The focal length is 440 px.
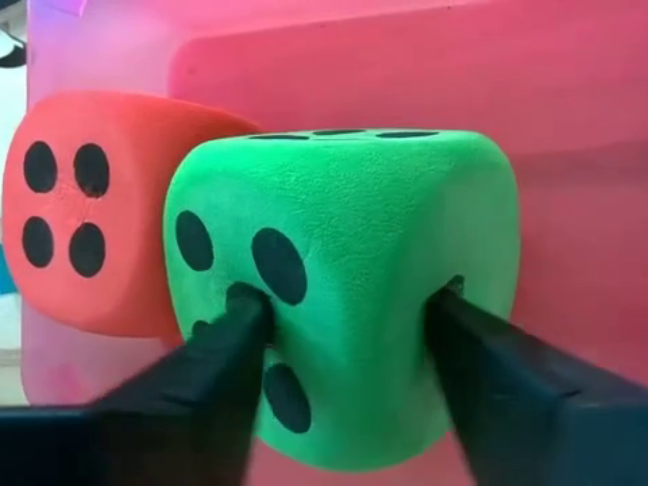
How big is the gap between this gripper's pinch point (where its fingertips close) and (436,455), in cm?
10.1

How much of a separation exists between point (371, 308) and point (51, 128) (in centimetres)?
12.4

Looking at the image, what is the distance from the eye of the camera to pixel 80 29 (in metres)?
0.177

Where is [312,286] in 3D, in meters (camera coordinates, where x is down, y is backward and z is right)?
(0.009, -0.092, -0.002)

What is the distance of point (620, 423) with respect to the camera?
0.161 ft

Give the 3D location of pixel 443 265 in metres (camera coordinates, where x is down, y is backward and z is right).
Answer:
(0.005, -0.099, 0.027)

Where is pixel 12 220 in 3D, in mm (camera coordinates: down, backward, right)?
(-8, -153, -111)

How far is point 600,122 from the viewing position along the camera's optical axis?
0.148 m

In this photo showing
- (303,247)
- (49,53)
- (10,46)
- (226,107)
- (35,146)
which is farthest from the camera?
(10,46)

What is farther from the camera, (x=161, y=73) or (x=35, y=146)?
(x=161, y=73)

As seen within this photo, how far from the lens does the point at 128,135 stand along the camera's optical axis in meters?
0.130

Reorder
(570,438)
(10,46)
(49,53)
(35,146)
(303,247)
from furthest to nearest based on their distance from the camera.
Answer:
(10,46)
(49,53)
(35,146)
(303,247)
(570,438)

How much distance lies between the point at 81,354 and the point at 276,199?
14.5 centimetres

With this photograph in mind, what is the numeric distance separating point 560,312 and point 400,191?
0.333ft

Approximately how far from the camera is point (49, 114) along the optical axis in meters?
0.143

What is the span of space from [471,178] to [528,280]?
0.078 m

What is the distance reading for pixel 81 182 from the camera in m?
0.138

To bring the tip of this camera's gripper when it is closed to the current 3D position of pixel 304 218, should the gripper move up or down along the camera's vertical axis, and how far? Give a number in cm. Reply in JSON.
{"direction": "up", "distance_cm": 2.3}

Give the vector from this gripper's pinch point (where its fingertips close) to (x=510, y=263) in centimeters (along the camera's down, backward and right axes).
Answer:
(-1.2, -1.7, 4.5)

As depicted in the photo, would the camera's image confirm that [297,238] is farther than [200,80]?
No

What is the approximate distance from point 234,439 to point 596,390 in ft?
0.183

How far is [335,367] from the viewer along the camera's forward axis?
9.4 cm

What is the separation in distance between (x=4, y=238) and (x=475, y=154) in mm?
162

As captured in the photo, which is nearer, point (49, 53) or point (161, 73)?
point (49, 53)

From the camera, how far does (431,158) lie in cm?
9.3

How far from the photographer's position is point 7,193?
0.154 metres

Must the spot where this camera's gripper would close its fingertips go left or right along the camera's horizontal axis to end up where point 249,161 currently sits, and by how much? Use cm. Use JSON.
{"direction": "left", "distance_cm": 2.5}
